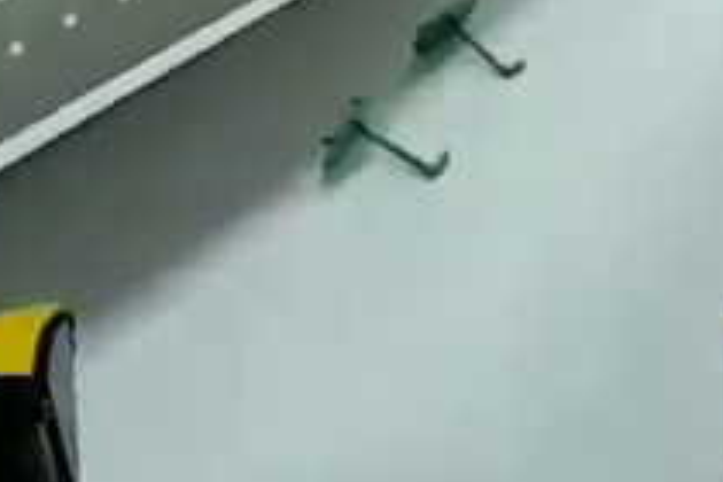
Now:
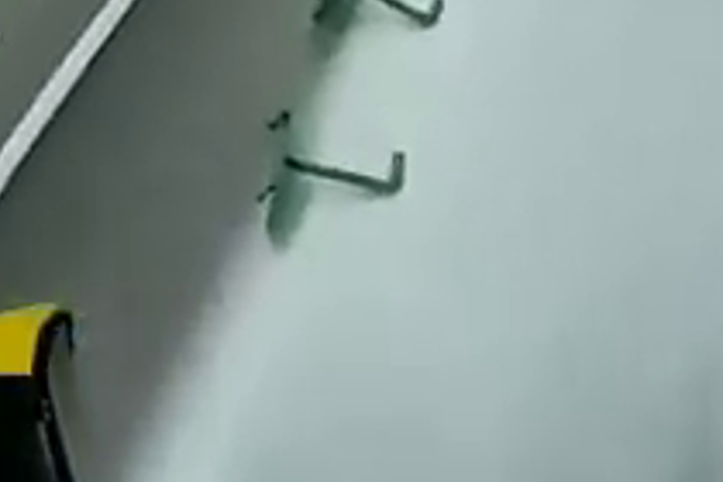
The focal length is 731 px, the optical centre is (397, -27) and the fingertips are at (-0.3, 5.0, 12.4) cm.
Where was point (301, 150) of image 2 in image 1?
[369, 123]
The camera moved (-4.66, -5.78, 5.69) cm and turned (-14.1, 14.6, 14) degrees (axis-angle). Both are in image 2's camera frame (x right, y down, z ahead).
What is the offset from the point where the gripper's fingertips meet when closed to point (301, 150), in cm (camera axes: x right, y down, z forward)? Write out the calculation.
Same point in image 1: (369, 123)
Lens distortion: small
Without the rotation = (369, 123) rotated by (14.1, -14.6, -14) degrees = (196, -30)
Parallax in y = -30 − 150 = -180 px
Pixels from centre = -30 − (-27) = -3 px
Depth = (focal length × move down − pixels from centre × move ahead) ÷ parallax = (731 × (-5.78) − (-3) × 5.69) ÷ (-180) = (-4225.18 − (-17.07)) ÷ (-180) = -4208.11 ÷ (-180) = 23.4 cm
Right of the camera ≈ -3.2 cm
Down from the camera ≈ 5.8 cm
Offset = (right, down, depth) − fingertips = (-3.2, 5.8, 23.4) − (-0.3, 5.0, 12.4) = (-2.9, 0.8, 11.0) cm
Would the fingertips close on that exact spot? no
